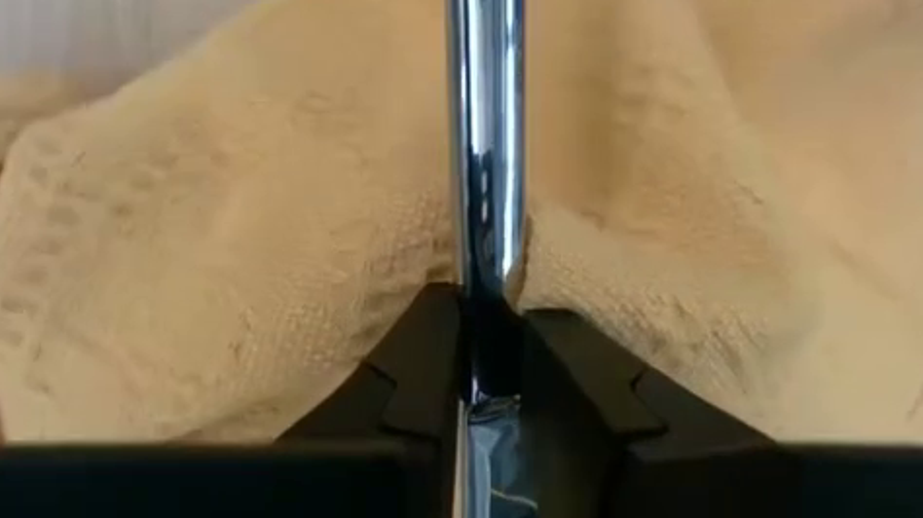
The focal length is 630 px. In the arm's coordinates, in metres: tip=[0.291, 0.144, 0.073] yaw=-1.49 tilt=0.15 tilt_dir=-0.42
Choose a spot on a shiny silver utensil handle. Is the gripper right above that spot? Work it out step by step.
Shiny silver utensil handle: at (481, 96)
Where the gripper would land: (486, 318)
Error right in the picture ≈ -0.004 m
Error up in the picture ≈ 0.037 m
Picture right, in the arm's axes = (cos(yaw), sin(yaw)) = (cos(-1.49), sin(-1.49)) = (0.081, -0.997)
Picture up, in the arm's axes = (-sin(yaw), cos(yaw)) = (0.997, 0.081)
Move = error right × picture right + error up × picture up = -0.004 × (0.081, -0.997) + 0.037 × (0.997, 0.081) = (0.037, 0.007) m
New position = tip + move = (0.291, 0.144) + (0.037, 0.007) = (0.328, 0.151) m
Distance to move = √(0.037² + 0.007²) = 0.038 m
Lined up (within 0.02 m)? 0.038 ≥ 0.02, so no
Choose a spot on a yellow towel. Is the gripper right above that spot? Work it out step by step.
Yellow towel: at (197, 234)
Where the gripper would land: (486, 318)
Error right in the picture ≈ -0.055 m
Error up in the picture ≈ 0.010 m
Picture right, in the arm's axes = (cos(yaw), sin(yaw)) = (cos(-1.49), sin(-1.49)) = (0.081, -0.997)
Picture up, in the arm's axes = (-sin(yaw), cos(yaw)) = (0.997, 0.081)
Move = error right × picture right + error up × picture up = -0.055 × (0.081, -0.997) + 0.010 × (0.997, 0.081) = (0.006, 0.056) m
New position = tip + move = (0.291, 0.144) + (0.006, 0.056) = (0.297, 0.200) m
Distance to move = √(0.006² + 0.056²) = 0.056 m
Lined up (within 0.02 m)? 0.056 ≥ 0.02, so no
